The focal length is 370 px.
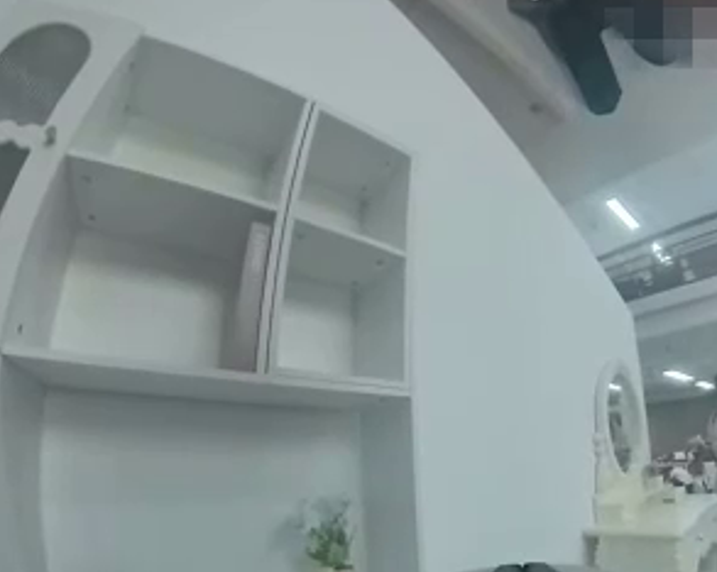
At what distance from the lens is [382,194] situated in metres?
1.132

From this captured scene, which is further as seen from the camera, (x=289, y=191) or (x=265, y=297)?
(x=289, y=191)

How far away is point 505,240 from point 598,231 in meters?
3.078

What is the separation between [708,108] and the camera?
280.1 cm

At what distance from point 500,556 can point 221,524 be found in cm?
87.5

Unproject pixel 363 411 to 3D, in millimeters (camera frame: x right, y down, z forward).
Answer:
(1, 310, 915)

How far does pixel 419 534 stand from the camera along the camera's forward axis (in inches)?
24.48

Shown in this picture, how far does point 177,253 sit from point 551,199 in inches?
86.74

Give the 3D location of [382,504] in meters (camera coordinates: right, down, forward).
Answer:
(0.026, 0.478, 0.743)

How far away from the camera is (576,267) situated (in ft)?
6.958

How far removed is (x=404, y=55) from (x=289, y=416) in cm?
173.2

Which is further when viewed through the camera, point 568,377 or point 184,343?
point 568,377

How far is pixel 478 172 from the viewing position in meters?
1.803

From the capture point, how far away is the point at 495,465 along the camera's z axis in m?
1.103

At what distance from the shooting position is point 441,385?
1139 millimetres

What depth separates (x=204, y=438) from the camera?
781mm

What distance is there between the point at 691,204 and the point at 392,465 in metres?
4.539

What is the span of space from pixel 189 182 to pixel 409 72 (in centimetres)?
141.1

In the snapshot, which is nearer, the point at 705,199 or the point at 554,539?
the point at 554,539

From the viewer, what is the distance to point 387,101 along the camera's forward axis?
155.9 centimetres

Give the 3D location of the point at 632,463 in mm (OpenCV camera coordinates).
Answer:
(1623, 1045, 1632)

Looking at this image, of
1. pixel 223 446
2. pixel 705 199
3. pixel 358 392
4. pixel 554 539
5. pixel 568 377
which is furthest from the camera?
pixel 705 199

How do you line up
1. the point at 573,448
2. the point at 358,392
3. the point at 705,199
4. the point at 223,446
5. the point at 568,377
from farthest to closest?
1. the point at 705,199
2. the point at 568,377
3. the point at 573,448
4. the point at 223,446
5. the point at 358,392
